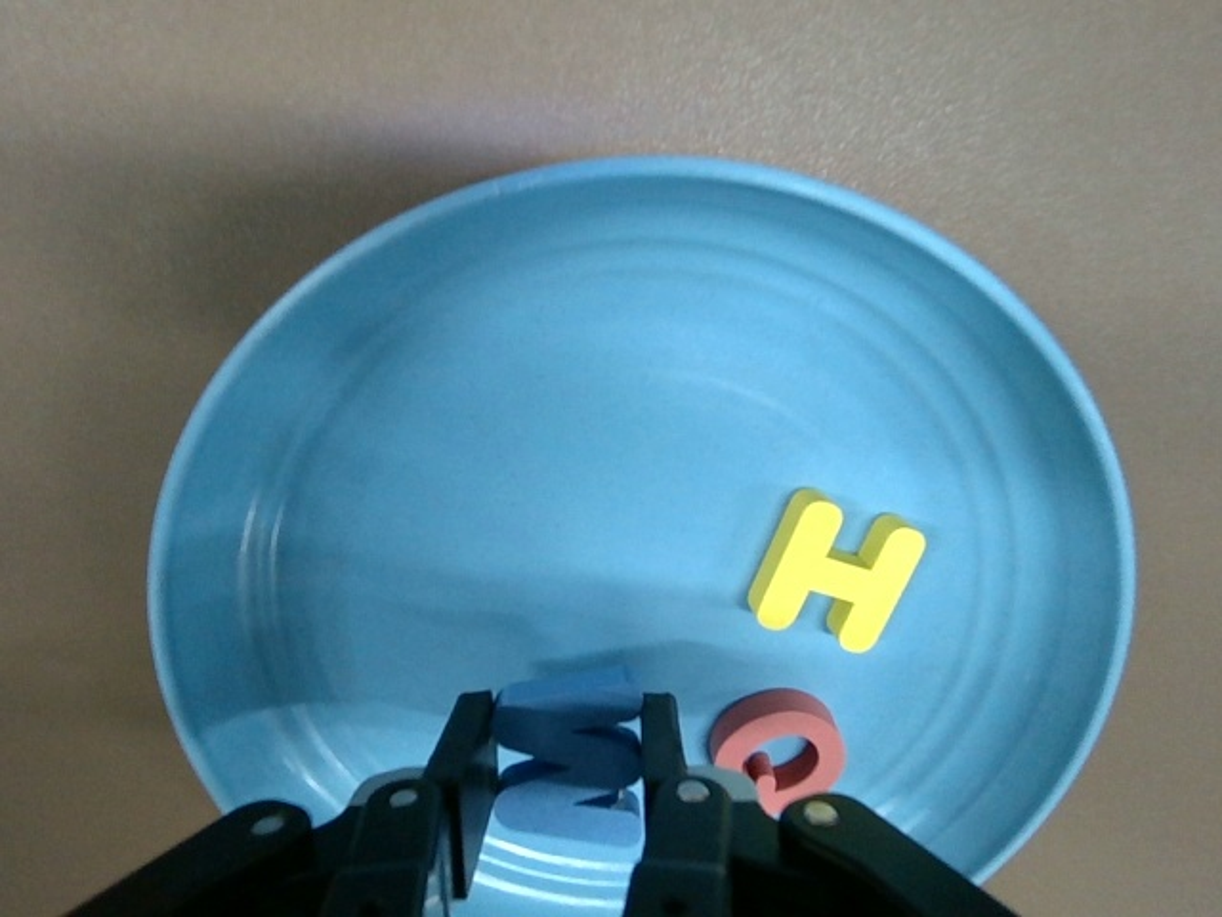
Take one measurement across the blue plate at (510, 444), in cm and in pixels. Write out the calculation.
Physical size ≈ 18.0 cm
Edges: (175, 458), (1133, 545)
Size in pixels = √((1133 − 175)² + (545 − 458)²) = 962 px
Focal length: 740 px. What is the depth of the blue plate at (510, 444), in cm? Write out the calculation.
Depth = focal length × physical size ÷ size in pixels = 740 × 18.0 ÷ 962 = 13.8 cm
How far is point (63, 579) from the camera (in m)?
0.166
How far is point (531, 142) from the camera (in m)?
0.137
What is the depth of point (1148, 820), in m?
0.197
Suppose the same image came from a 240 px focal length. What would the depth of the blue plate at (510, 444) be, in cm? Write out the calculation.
Depth = focal length × physical size ÷ size in pixels = 240 × 18.0 ÷ 962 = 4.5 cm
